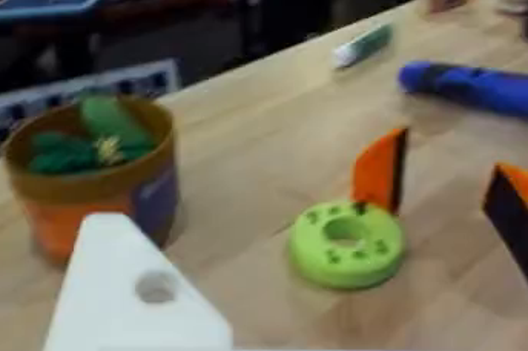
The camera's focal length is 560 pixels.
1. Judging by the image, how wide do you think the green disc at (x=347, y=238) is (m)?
0.085 m
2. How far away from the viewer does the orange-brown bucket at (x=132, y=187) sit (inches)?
16.6 in
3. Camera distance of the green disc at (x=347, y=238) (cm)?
46.5 cm
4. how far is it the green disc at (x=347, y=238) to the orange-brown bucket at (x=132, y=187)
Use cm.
18.2 cm
